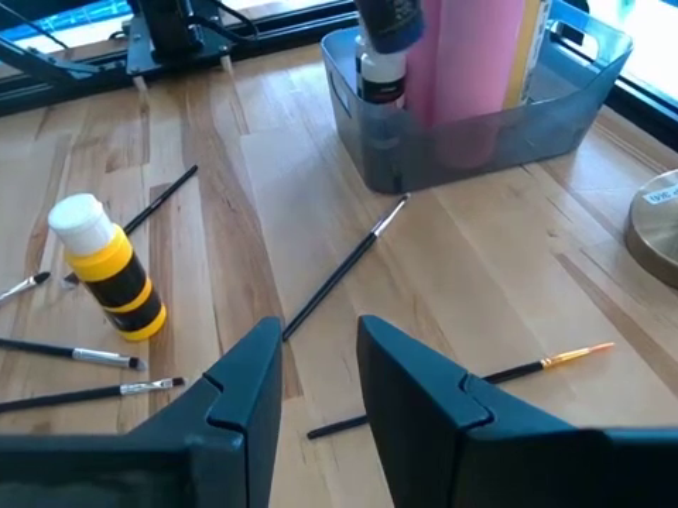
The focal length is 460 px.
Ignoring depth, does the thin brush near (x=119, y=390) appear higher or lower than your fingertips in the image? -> Lower.
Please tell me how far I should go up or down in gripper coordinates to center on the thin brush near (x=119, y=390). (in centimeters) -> 11.3 cm down.
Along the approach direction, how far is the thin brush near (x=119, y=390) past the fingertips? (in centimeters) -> About 12.7 cm.
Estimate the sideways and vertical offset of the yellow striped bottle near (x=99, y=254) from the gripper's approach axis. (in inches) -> 4.3 in to the left; 1.2 in down.
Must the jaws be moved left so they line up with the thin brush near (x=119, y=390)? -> Yes.
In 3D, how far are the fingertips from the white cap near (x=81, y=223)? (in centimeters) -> About 16.6 cm.
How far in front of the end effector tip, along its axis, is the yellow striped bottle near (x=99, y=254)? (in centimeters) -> About 13.1 cm.
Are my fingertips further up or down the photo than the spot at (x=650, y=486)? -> Up.
